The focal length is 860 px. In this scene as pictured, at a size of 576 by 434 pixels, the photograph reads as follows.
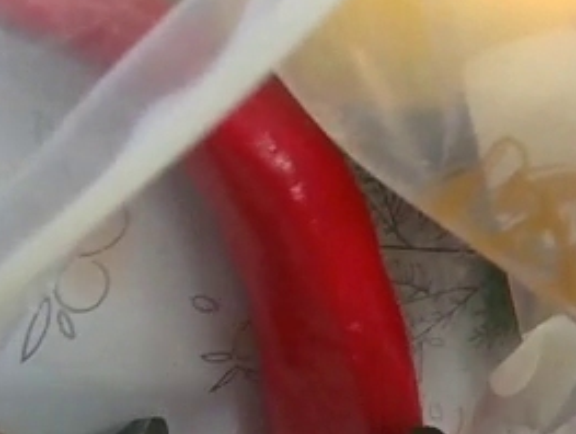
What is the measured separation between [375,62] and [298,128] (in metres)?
0.018

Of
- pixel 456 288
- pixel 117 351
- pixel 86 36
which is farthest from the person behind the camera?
pixel 456 288

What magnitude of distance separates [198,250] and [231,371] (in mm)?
26

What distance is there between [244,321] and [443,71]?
2.50 inches

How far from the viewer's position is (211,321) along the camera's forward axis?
152 mm

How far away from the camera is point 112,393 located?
0.141 metres

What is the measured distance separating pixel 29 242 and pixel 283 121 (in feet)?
0.131

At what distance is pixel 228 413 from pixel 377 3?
0.082 m

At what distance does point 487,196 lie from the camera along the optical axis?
0.123m

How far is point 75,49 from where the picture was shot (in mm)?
119

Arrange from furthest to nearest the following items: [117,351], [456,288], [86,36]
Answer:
[456,288] → [117,351] → [86,36]

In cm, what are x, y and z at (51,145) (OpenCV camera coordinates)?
(-3.3, -1.0, 12.2)

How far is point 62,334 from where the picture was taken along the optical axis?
13.2cm

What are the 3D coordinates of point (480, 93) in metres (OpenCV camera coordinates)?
(0.025, -0.016, 0.116)

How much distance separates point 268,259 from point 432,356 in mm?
72

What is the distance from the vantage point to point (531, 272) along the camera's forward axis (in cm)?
13.0

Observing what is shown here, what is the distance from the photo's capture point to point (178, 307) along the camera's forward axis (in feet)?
0.480

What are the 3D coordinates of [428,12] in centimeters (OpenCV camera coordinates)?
(1.7, -2.5, 11.1)

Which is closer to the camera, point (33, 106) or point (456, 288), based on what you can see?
point (33, 106)

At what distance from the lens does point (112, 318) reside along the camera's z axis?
138 mm

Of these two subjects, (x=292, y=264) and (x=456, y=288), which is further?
(x=456, y=288)

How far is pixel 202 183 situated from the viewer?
5.33 inches
